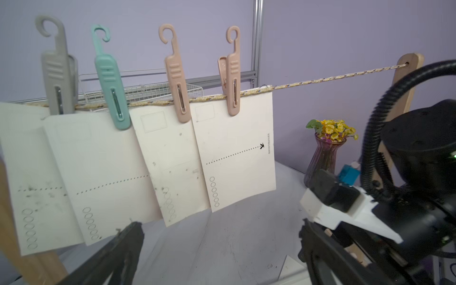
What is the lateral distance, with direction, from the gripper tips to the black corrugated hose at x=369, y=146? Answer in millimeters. 137 millimeters right
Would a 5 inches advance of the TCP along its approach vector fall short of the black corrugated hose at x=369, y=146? no
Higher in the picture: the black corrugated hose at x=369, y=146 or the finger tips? the black corrugated hose at x=369, y=146
